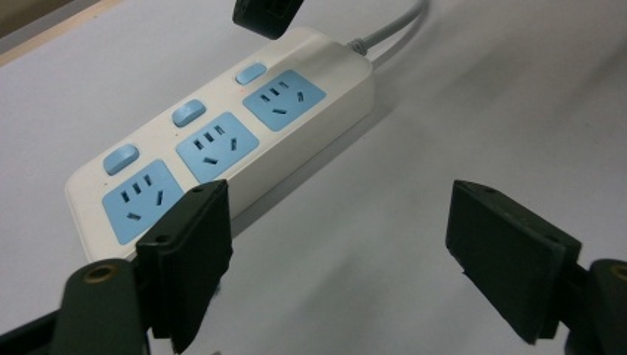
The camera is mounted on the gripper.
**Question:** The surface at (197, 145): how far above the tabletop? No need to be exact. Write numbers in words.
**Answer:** Three centimetres

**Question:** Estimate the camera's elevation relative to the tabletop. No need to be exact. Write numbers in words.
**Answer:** Fourteen centimetres

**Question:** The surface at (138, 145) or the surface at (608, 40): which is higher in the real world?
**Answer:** The surface at (138, 145)

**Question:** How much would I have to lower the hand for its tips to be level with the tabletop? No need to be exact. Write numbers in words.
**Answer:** Four centimetres

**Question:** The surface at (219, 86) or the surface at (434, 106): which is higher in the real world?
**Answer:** The surface at (219, 86)

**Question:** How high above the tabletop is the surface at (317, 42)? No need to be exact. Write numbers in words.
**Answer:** Three centimetres

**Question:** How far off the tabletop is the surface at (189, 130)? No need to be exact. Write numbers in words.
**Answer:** Three centimetres

